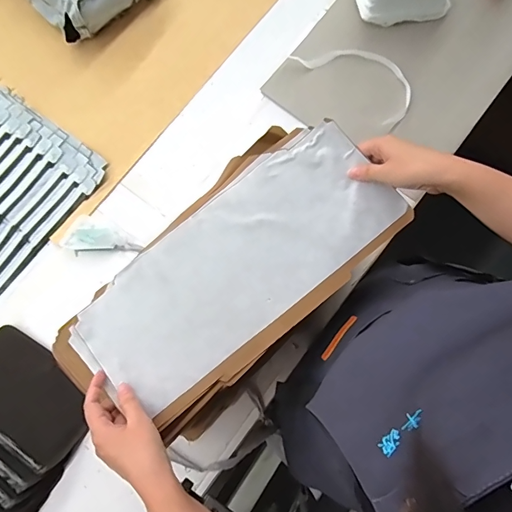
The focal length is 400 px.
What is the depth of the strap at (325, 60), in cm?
75.0
